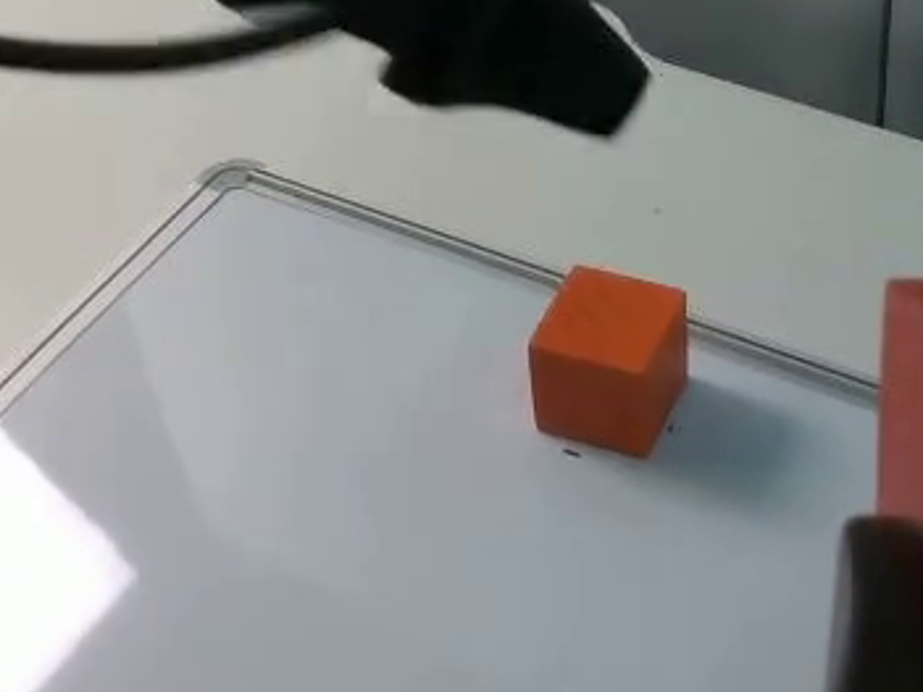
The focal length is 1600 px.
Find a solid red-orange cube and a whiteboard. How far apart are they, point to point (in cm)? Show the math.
Solid red-orange cube: at (606, 348), depth: about 61.1 cm
Whiteboard: at (261, 538), depth: about 61.8 cm
Offset in the image plane: about 15.1 cm
Depth offset = 61.8 - 61.1 = 0.7 cm
Distance = sqrt(offset in the image plane^2 + depth offset^2) = sqrt(15.1^2 + 0.7^2) = 15.1 cm
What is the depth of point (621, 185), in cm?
76.3
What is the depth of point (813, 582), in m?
0.59
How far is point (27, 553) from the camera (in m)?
0.62
